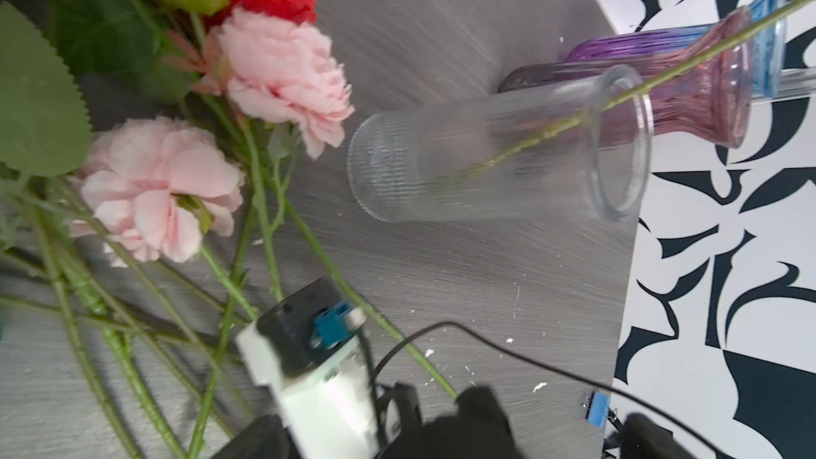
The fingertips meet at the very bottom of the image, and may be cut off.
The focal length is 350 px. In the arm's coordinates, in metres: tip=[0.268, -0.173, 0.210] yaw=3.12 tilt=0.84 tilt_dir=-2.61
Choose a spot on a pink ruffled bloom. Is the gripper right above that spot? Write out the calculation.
Pink ruffled bloom: at (154, 162)
Where the gripper would land: (425, 426)
Error right in the picture ≈ -0.046 m
Error up in the picture ≈ 0.079 m
Picture right, in the arm's axes = (cos(yaw), sin(yaw)) = (cos(3.12), sin(3.12)) = (-1.000, 0.022)
Picture up, in the arm's axes = (-sin(yaw), cos(yaw)) = (-0.022, -1.000)
Move = error right · picture right + error up · picture up = -0.046 · (-1.000, 0.022) + 0.079 · (-0.022, -1.000) = (0.044, -0.080) m
Target = tip + move = (0.268, -0.173) + (0.044, -0.080) = (0.312, -0.253) m
Distance to move = √(0.044² + (-0.080)²) = 0.091 m
Lined up (within 0.02 m)? 0.091 ≥ 0.02, so no
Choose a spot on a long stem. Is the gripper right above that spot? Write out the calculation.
Long stem: at (84, 362)
Where the gripper would land: (425, 426)
Error right in the picture ≈ -0.075 m
Error up in the picture ≈ -0.016 m, ignoring height (the point only appears above the landing spot because of the viewpoint)
Picture right, in the arm's axes = (cos(yaw), sin(yaw)) = (cos(3.12), sin(3.12)) = (-1.000, 0.022)
Picture up, in the arm's axes = (-sin(yaw), cos(yaw)) = (-0.022, -1.000)
Move = error right · picture right + error up · picture up = -0.075 · (-1.000, 0.022) + (-0.016) · (-0.022, -1.000) = (0.075, 0.014) m
Target = tip + move = (0.268, -0.173) + (0.075, 0.014) = (0.343, -0.159) m
Distance to move = √(0.075² + 0.014²) = 0.076 m
Lined up (within 0.02 m)? 0.076 ≥ 0.02, so no
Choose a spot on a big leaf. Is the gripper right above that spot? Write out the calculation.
Big leaf: at (35, 133)
Where the gripper would land: (425, 426)
Error right in the picture ≈ -0.080 m
Error up in the picture ≈ 0.083 m
Picture right, in the arm's axes = (cos(yaw), sin(yaw)) = (cos(3.12), sin(3.12)) = (-1.000, 0.022)
Picture up, in the arm's axes = (-sin(yaw), cos(yaw)) = (-0.022, -1.000)
Move = error right · picture right + error up · picture up = -0.080 · (-1.000, 0.022) + 0.083 · (-0.022, -1.000) = (0.078, -0.085) m
Target = tip + move = (0.268, -0.173) + (0.078, -0.085) = (0.346, -0.258) m
Distance to move = √(0.078² + (-0.085)²) = 0.115 m
Lined up (within 0.02 m)? 0.115 ≥ 0.02, so no
